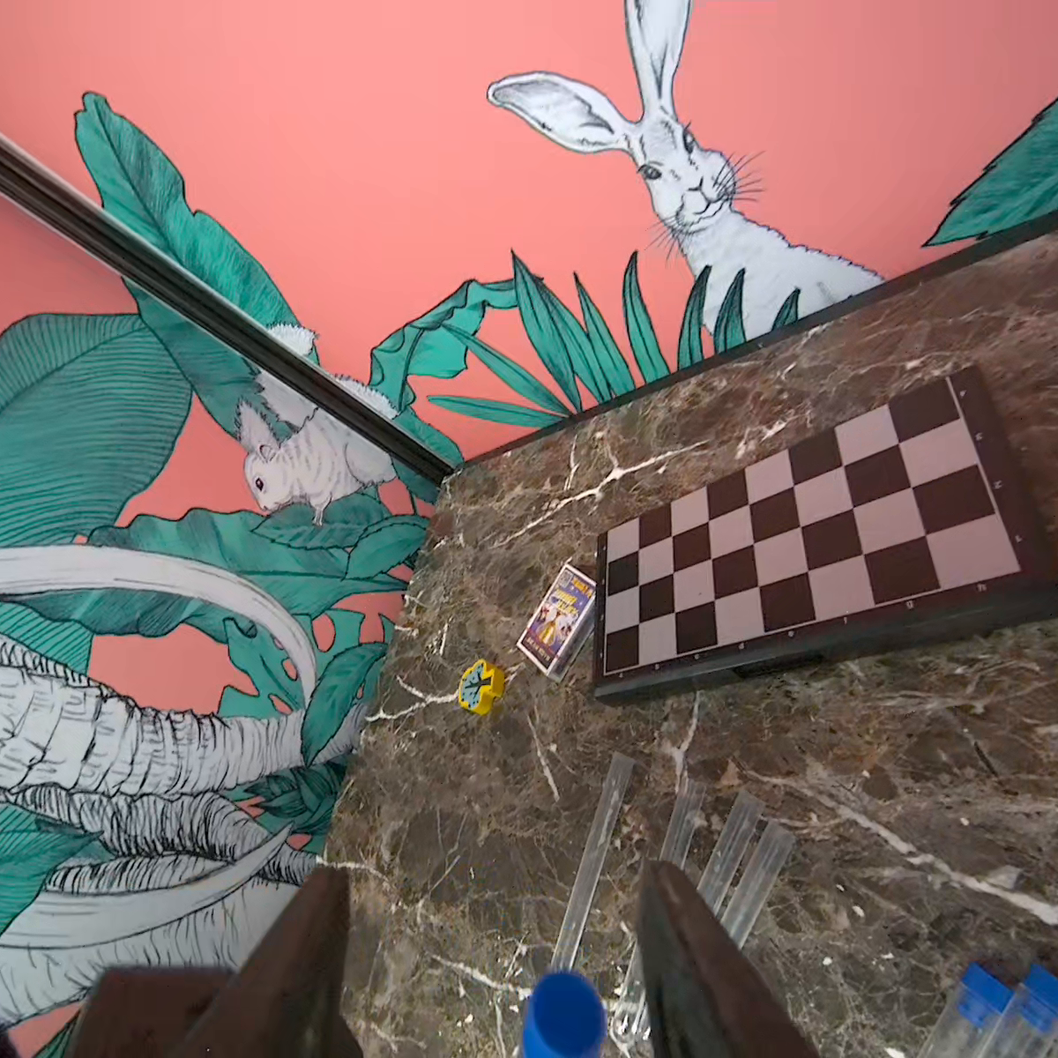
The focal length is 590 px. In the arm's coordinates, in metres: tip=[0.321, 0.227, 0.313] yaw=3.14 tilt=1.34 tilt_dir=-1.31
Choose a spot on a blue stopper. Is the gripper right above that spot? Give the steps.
Blue stopper: at (556, 994)
Where the gripper would land: (1028, 1050)
Gap right in the picture ≈ 0.007 m, ignoring height (the point only appears left of the landing spot because of the viewpoint)
Gap up in the picture ≈ -0.014 m, ignoring height (the point only appears above the landing spot because of the viewpoint)
Picture right, in the arm's axes = (cos(yaw), sin(yaw)) = (cos(3.14), sin(3.14)) = (-1.000, 0.002)
Picture up, in the arm's axes = (-sin(yaw), cos(yaw)) = (-0.002, -1.000)
Move = gap right × picture right + gap up × picture up = 0.007 × (-1.000, 0.002) + (-0.014) × (-0.002, -1.000) = (-0.007, 0.014) m
New position = tip + move = (0.321, 0.227) + (-0.007, 0.014) = (0.314, 0.241) m
Distance to move = √((-0.007)² + 0.014²) = 0.016 m
Lined up (within 0.02 m)? 0.016 < 0.02, so yes
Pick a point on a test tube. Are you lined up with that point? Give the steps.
Test tube: at (621, 769)
Where the gripper would land: (1028, 1050)
Gap right in the picture ≈ -0.170 m
Gap up in the picture ≈ 0.163 m
Picture right, in the arm's axes = (cos(yaw), sin(yaw)) = (cos(3.14), sin(3.14)) = (-1.000, 0.002)
Picture up, in the arm's axes = (-sin(yaw), cos(yaw)) = (-0.002, -1.000)
Move = gap right × picture right + gap up × picture up = -0.170 × (-1.000, 0.002) + 0.163 × (-0.002, -1.000) = (0.170, -0.163) m
New position = tip + move = (0.321, 0.227) + (0.170, -0.163) = (0.491, 0.064) m
Distance to move = √(0.170² + (-0.163)²) = 0.236 m
Lined up (within 0.02 m)? 0.236 ≥ 0.02, so no
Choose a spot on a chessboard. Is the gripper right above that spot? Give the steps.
Chessboard: at (868, 541)
Where the gripper would land: (1028, 1050)
Gap right in the picture ≈ 0.043 m, ignoring height (the point only appears left of the landing spot because of the viewpoint)
Gap up in the picture ≈ 0.217 m
Picture right, in the arm's axes = (cos(yaw), sin(yaw)) = (cos(3.14), sin(3.14)) = (-1.000, 0.002)
Picture up, in the arm's axes = (-sin(yaw), cos(yaw)) = (-0.002, -1.000)
Move = gap right × picture right + gap up × picture up = 0.043 × (-1.000, 0.002) + 0.217 × (-0.002, -1.000) = (-0.043, -0.217) m
New position = tip + move = (0.321, 0.227) + (-0.043, -0.217) = (0.278, 0.010) m
Distance to move = √((-0.043)² + (-0.217)²) = 0.221 m
Lined up (within 0.02 m)? 0.221 ≥ 0.02, so no
